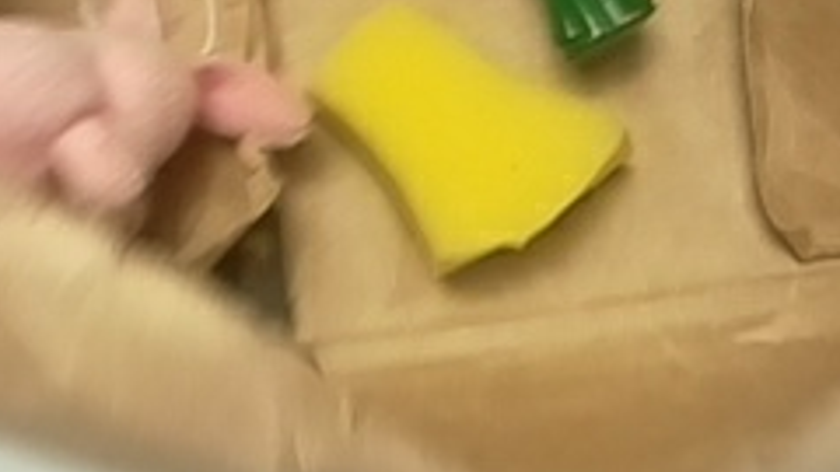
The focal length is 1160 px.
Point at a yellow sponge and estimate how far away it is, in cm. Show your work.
Location: (488, 152)
Endpoints: (393, 3), (548, 224)
Apparent size = sqrt((548 - 393)^2 + (224 - 3)^2) = 270 px
True size: about 5.3 cm
Distance from the camera = focal length * true size / apparent size = 1160 * 5.3 / 270 = 22.8 cm
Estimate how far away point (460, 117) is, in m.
0.22
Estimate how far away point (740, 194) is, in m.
0.25
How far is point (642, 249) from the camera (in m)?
0.24
